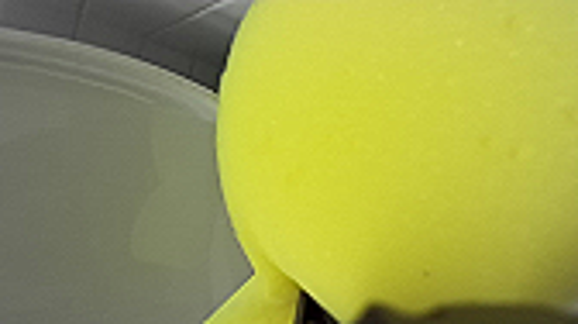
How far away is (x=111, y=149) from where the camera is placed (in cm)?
23.7

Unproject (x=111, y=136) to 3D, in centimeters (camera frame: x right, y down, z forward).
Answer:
(-13.3, -2.2, 23.5)

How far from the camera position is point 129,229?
0.248m

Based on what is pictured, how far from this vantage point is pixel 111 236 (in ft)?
0.793

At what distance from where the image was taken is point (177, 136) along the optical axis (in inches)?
10.05

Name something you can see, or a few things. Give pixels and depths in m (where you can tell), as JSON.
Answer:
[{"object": "sponge", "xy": [404, 156]}, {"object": "bowl", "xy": [87, 174], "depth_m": 0.230}]

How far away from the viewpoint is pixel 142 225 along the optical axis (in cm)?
25.2

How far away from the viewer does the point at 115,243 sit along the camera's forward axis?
243 mm

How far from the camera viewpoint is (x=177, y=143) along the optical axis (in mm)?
256

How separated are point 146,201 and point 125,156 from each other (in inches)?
1.59

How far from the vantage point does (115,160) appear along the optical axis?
9.40 inches

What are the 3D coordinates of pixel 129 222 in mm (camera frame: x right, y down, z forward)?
(-125, 47, 247)
